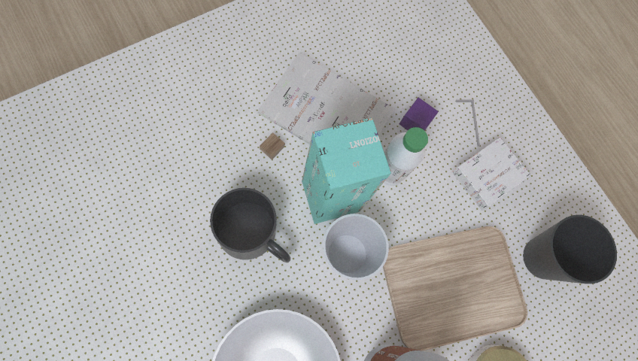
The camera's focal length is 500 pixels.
Looking at this photo, would you say the box at (343, 169) is nearer to the camera than the tray at (454, 288)?
Answer:
yes
Which one is closer to the lens, the point at (607, 275) or the point at (620, 274), in this image?
Answer:
the point at (607, 275)
depth check: the block at (271, 146) beyond the point at (557, 104)?
Answer:
no
Quick one: depth of the hex key at (474, 117)?
Answer:
81.1 cm
I want to know how far the box at (343, 169) is from the point at (110, 207).
Answer:
37.3 cm
Which one is farther, camera-wise: the point at (110, 207) or the point at (365, 3)?
Answer:
the point at (365, 3)
